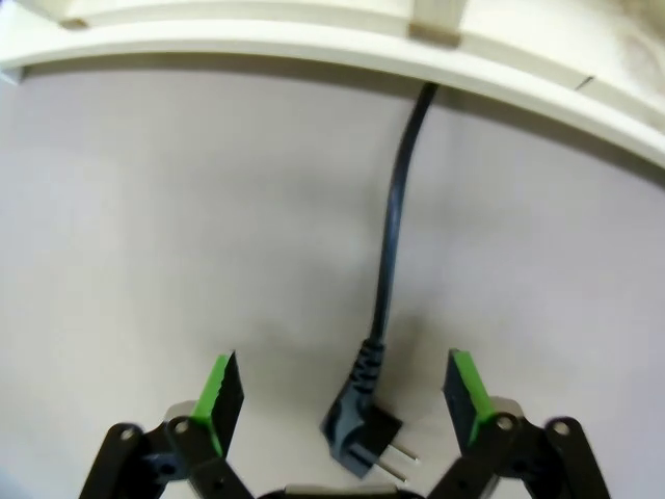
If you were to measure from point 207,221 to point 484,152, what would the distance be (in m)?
0.151

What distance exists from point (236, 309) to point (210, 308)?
1.6 centimetres

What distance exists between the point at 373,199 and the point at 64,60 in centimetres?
26.8

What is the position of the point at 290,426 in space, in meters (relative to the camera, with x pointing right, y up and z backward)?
(-0.024, -0.094, -0.195)

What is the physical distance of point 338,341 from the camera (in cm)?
18.9

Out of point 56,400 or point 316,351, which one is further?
point 56,400

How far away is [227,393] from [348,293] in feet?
0.283

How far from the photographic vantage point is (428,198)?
0.180m

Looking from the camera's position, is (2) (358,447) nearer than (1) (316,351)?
Yes

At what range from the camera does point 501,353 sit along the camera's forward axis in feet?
0.581

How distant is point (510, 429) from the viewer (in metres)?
0.085

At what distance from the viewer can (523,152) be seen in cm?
17.1

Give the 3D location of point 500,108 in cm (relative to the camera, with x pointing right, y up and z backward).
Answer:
(8.7, 7.8, -17.2)

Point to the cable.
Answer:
[391, 229]

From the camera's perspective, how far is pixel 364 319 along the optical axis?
0.187 m

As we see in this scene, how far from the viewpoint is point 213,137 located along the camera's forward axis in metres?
0.195

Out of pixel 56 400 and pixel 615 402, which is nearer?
pixel 615 402

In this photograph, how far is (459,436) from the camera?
10.9 cm
